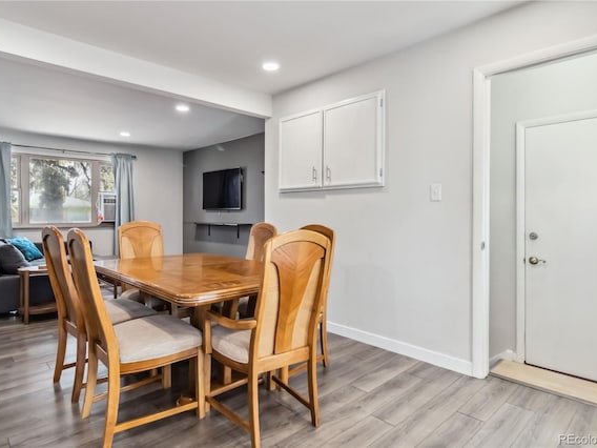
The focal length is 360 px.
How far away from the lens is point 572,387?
2412 mm

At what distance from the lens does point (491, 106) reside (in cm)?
282

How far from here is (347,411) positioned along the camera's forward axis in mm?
2021

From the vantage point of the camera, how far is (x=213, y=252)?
6651 millimetres

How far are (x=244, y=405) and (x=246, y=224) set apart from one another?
4.06m

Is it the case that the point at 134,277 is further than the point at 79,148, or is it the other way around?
the point at 79,148

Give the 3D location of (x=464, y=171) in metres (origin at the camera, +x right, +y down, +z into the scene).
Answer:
(1.17, -0.37, 2.56)

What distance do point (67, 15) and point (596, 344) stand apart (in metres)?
4.23

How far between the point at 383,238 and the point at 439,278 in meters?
0.56

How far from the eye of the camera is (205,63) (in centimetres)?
314

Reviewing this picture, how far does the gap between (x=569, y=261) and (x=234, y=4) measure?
2919 mm

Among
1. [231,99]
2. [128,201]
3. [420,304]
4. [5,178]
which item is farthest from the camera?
[128,201]

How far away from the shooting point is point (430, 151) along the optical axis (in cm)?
274

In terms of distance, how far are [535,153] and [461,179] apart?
0.72m

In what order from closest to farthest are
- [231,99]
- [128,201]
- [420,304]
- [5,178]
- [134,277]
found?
[134,277] → [420,304] → [231,99] → [5,178] → [128,201]

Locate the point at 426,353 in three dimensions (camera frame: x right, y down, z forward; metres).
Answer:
(0.98, 1.00, 2.77)

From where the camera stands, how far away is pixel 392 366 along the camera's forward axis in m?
2.67

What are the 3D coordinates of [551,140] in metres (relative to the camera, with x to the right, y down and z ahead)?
(1.88, -0.62, 2.71)

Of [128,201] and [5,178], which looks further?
[128,201]

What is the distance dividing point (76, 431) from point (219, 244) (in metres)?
4.92

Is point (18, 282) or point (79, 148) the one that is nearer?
point (18, 282)

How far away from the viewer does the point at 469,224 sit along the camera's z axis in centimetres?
254

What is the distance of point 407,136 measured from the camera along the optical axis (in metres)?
2.87
